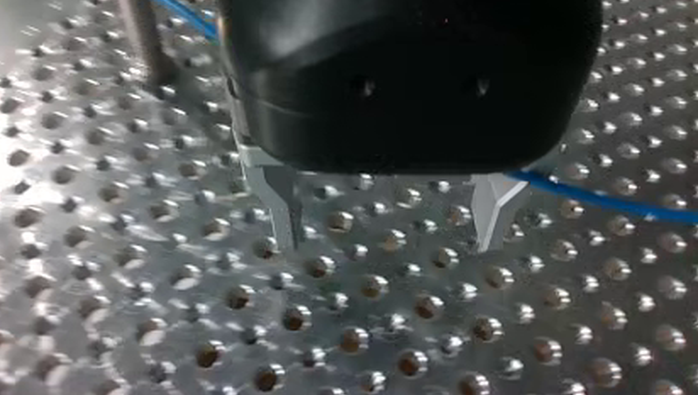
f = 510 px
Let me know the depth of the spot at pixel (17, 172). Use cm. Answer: around 19.0 cm
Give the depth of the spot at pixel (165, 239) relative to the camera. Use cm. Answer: around 17.9 cm
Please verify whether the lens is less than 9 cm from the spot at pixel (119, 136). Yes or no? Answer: no
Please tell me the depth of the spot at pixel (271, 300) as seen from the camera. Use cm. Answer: around 16.9 cm
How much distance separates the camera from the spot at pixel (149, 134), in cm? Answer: around 20.4 cm
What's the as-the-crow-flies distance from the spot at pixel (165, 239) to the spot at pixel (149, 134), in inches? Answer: around 1.9 in
